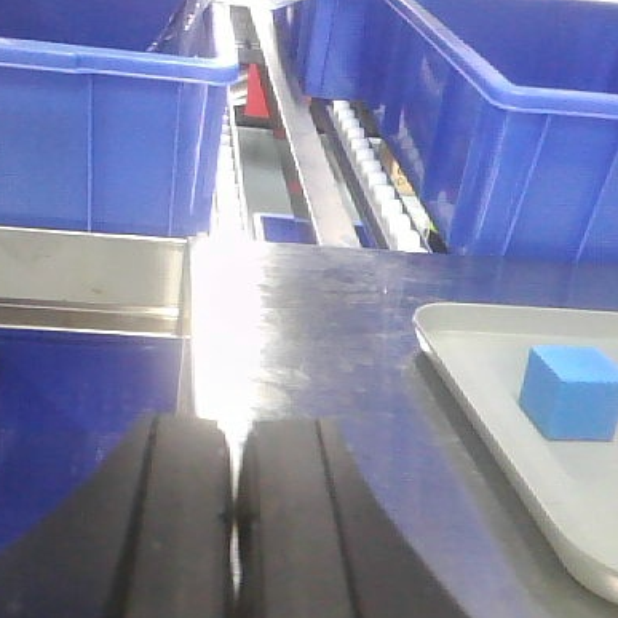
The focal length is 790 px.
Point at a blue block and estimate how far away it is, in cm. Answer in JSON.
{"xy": [574, 387], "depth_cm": 38.1}
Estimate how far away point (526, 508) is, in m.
0.351
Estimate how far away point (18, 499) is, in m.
1.113
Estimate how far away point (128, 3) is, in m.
0.929
